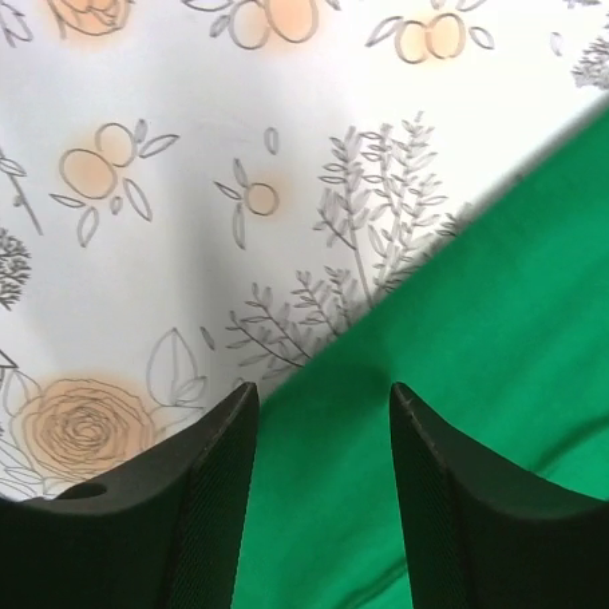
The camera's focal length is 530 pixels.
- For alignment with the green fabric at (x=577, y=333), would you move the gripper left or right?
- Right, that's it.
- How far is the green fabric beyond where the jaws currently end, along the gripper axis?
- About 20 mm, forward only.
